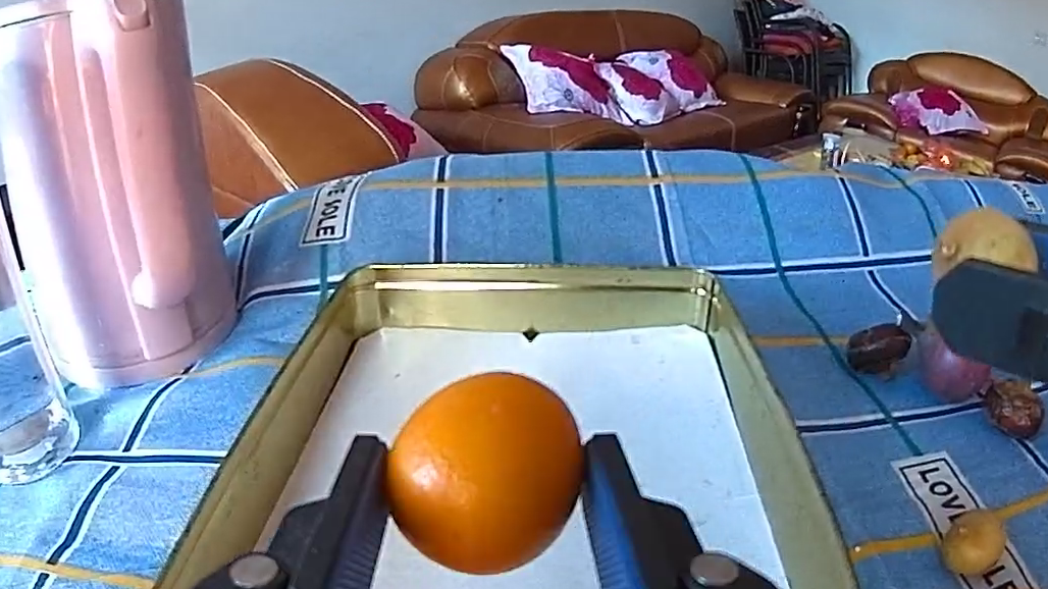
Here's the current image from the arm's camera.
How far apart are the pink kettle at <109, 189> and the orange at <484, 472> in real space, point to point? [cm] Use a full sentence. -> Measured point to point, the pink kettle at <109, 189> and the orange at <484, 472> are 27.4 cm apart.
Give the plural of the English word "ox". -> Oxen
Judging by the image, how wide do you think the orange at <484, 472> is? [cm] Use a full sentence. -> A gripper closing on the orange at <484, 472> needs an opening of about 3.4 cm.
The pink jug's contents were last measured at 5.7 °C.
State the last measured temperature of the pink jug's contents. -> 5.7 °C
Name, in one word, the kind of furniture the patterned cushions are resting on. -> Sofas
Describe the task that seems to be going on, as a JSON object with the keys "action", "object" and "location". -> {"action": "picking up or placing", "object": "orange fruit", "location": "metal tray"}
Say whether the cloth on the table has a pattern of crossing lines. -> Yes, it does.
